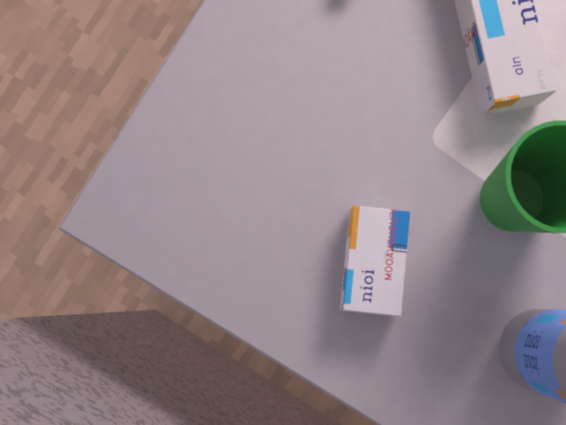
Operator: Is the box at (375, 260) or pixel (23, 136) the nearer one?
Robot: the box at (375, 260)
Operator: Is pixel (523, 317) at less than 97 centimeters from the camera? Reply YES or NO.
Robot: YES
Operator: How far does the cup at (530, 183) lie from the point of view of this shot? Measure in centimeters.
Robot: 57.8 centimeters
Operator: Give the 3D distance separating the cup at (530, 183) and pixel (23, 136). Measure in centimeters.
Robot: 102.2 centimeters
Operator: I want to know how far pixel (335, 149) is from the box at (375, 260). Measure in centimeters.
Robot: 9.5 centimeters
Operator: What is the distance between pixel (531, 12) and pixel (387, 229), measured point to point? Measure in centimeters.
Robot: 18.7 centimeters
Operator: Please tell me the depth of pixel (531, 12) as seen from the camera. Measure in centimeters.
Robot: 55.7 centimeters
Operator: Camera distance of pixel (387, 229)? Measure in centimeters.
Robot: 54.7 centimeters
